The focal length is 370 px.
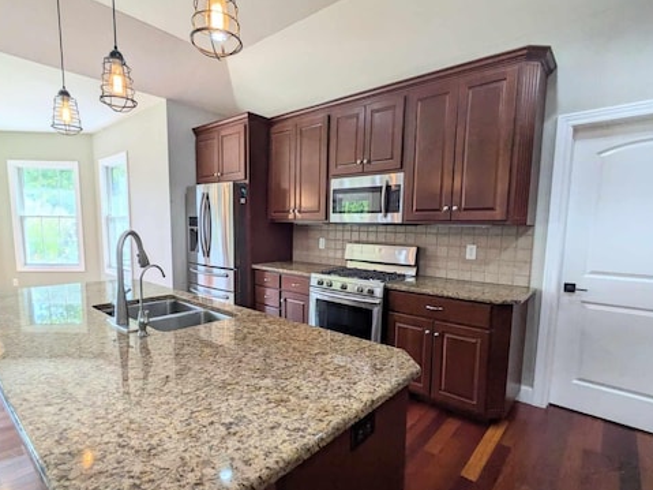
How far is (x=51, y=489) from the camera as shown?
1.96 feet

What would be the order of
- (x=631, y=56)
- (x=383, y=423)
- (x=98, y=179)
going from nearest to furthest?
(x=383, y=423), (x=631, y=56), (x=98, y=179)

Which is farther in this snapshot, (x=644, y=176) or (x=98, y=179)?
(x=98, y=179)

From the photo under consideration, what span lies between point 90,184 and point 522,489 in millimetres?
6320

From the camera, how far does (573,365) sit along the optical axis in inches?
106

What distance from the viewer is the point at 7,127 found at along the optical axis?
5221 millimetres

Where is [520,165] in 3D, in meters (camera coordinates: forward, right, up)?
(2.47, 1.21, 0.49)

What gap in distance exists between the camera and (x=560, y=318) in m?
2.73

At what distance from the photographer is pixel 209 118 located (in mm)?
4400

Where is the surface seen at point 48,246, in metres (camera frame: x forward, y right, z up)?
(5.55, -4.29, -0.03)

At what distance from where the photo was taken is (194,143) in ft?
13.9

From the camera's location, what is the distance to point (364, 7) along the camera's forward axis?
266cm

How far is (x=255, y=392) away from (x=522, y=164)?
224 centimetres

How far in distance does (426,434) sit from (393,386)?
5.25 feet

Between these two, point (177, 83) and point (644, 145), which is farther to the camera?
point (177, 83)

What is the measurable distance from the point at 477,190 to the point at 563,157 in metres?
0.60

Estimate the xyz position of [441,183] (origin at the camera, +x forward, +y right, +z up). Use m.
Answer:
(2.76, 0.81, 0.43)

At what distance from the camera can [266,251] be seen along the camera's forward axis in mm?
3896

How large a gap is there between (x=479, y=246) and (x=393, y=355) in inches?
76.2

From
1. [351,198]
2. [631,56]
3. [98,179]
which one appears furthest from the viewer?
[98,179]

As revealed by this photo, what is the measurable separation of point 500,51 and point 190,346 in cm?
266

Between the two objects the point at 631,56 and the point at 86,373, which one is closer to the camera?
the point at 86,373

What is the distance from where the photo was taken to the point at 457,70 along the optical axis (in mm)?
2663
